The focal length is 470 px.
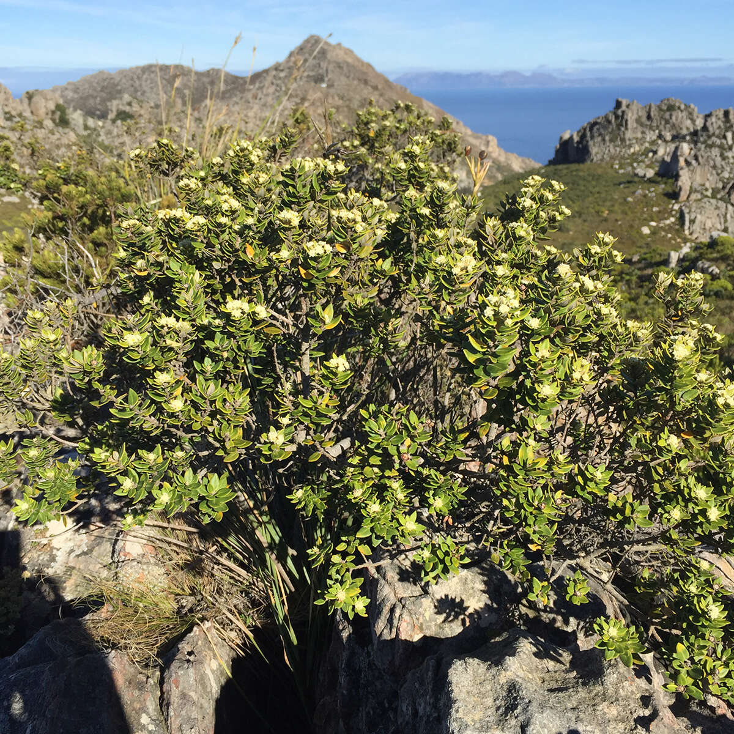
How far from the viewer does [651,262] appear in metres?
37.2

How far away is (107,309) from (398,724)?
567 cm

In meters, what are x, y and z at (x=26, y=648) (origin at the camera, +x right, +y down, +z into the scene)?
(-2.89, 2.38, 4.02)

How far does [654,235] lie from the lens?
5488 cm

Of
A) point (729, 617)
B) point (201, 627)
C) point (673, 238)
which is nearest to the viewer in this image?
point (729, 617)

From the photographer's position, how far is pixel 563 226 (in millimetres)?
59125

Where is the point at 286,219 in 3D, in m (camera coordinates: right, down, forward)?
(-0.56, -1.03, 3.30)

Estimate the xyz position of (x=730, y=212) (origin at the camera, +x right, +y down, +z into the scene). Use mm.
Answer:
(42688, -18161, 55812)

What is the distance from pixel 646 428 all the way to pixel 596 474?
61cm

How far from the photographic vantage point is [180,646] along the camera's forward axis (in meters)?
4.14

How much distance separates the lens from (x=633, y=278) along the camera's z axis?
1239 inches

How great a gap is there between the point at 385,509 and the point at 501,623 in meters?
1.52

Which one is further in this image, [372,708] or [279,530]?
[279,530]

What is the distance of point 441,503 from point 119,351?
254cm

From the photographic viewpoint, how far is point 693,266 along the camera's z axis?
28422 millimetres

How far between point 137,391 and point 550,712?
3979mm

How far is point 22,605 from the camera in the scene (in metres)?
4.87

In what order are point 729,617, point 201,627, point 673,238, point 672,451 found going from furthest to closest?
1. point 673,238
2. point 201,627
3. point 729,617
4. point 672,451

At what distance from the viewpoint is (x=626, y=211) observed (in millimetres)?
61062

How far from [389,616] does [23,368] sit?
3.29 metres

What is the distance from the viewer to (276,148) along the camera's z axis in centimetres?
572

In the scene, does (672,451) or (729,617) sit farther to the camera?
(729,617)

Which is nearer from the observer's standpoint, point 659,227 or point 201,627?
point 201,627
